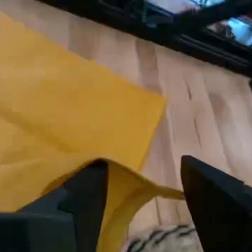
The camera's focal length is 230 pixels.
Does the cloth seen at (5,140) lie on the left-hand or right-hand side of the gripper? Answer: left
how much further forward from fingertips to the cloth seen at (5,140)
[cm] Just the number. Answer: 8.1
